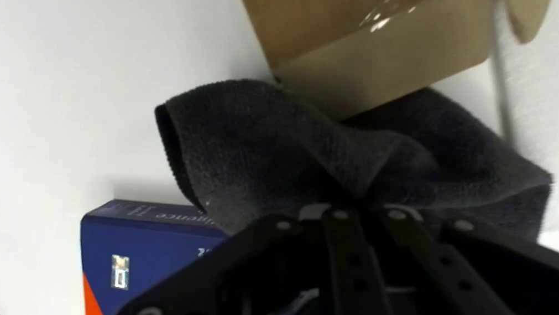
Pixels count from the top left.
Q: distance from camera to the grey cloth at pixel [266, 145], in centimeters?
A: around 16.6 centimeters
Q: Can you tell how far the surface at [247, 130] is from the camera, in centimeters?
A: around 16.9 centimeters
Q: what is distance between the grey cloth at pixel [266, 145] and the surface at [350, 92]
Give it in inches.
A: around 3.3 inches
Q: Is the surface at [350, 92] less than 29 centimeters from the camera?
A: yep
